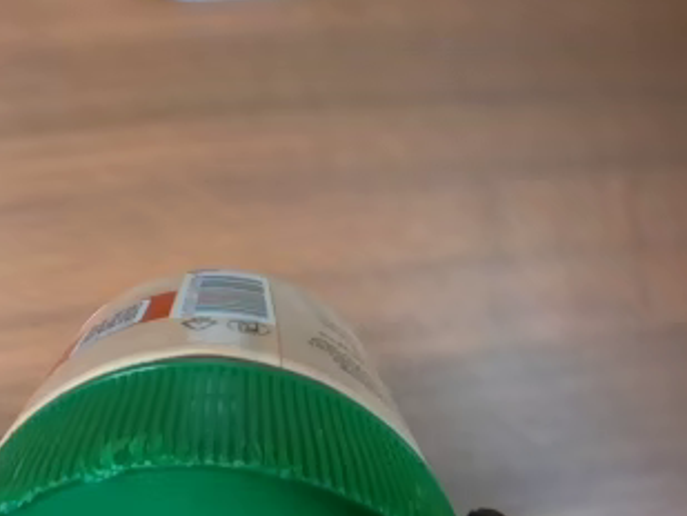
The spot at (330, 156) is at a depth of 43.7 cm.
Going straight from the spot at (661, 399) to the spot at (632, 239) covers 10.3 cm.
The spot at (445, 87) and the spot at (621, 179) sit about 13.5 cm from each other.
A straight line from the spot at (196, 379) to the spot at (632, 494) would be 45.5 cm long.
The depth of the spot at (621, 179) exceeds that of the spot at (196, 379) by 43.3 cm.
